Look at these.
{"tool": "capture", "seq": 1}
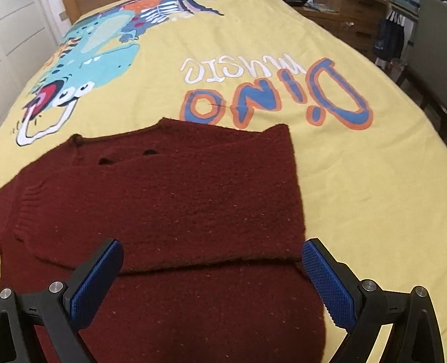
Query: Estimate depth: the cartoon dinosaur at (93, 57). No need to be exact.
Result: approximately 59 cm
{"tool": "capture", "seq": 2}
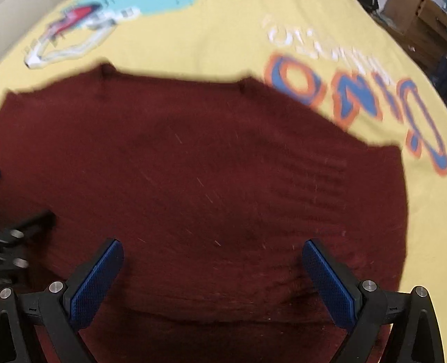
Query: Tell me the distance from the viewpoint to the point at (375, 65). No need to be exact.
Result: approximately 30 cm
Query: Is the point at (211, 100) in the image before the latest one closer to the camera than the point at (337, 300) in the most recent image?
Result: no
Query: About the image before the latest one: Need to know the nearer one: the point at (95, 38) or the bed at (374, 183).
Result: the bed at (374, 183)
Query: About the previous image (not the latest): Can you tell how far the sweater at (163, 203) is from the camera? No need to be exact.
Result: approximately 24 cm
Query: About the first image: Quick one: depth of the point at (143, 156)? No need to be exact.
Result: approximately 27 cm
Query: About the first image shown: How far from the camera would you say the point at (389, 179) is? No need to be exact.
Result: approximately 24 cm
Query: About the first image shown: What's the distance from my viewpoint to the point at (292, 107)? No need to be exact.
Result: approximately 32 cm
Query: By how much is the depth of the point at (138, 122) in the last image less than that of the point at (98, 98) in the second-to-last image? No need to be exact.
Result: 24 cm
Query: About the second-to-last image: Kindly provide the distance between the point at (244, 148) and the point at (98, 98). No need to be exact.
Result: approximately 38 cm
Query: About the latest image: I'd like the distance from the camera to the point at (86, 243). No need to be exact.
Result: approximately 12 cm
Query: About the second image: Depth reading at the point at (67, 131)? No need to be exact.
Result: approximately 16 cm
